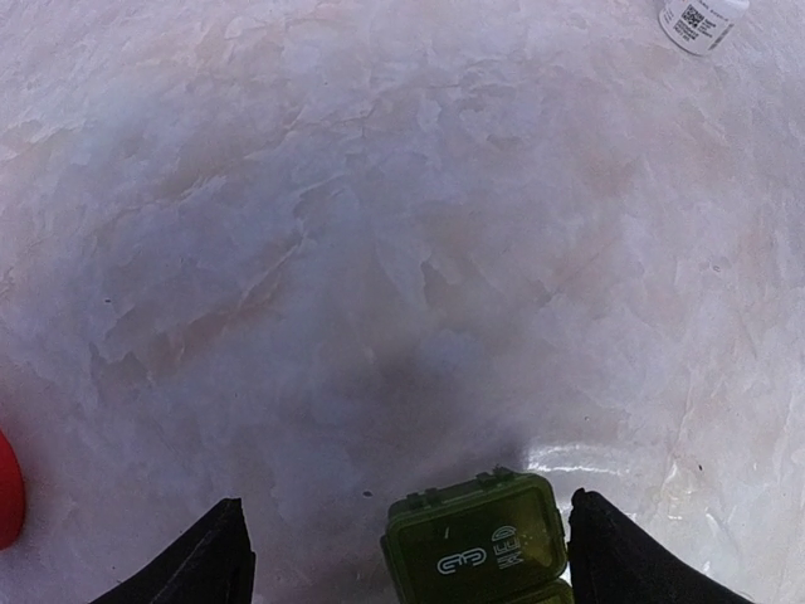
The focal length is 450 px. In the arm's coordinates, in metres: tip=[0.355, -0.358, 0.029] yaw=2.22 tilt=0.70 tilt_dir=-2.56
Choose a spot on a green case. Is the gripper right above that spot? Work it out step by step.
Green case: at (482, 540)
Spot straight below the gripper: (409, 522)
Offset right in the image ≈ 0.016 m
Offset up in the image ≈ -0.005 m
Image right, in the arm's axes = (cos(yaw), sin(yaw)) = (cos(2.22), sin(2.22)) = (-0.605, 0.797)
Image up, in the arm's axes = (-sin(yaw), cos(yaw)) = (-0.797, -0.605)
Move = offset right × image right + offset up × image up = 0.016 × (-0.605, 0.797) + (-0.005) × (-0.797, -0.605) = (-0.006, 0.016) m
Goal = tip + move = (0.355, -0.358) + (-0.006, 0.016) = (0.349, -0.342) m
Distance to move = √((-0.006)² + 0.016²) = 0.017 m
Lined up (within 0.02 m)? 0.017 < 0.02, so yes
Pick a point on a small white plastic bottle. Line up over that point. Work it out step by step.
Small white plastic bottle: at (697, 24)
Spot straight below the gripper: (409, 522)
Offset right in the image ≈ 0.138 m
Offset up in the image ≈ 0.183 m
Image right, in the arm's axes = (cos(yaw), sin(yaw)) = (cos(2.22), sin(2.22)) = (-0.605, 0.797)
Image up, in the arm's axes = (-sin(yaw), cos(yaw)) = (-0.797, -0.605)
Move = offset right × image right + offset up × image up = 0.138 × (-0.605, 0.797) + 0.183 × (-0.797, -0.605) = (-0.229, -0.001) m
Goal = tip + move = (0.355, -0.358) + (-0.229, -0.001) = (0.126, -0.359) m
Distance to move = √((-0.229)² + (-0.001)²) = 0.229 m
Lined up to begin with (within 0.02 m)? 0.229 ≥ 0.02, so no
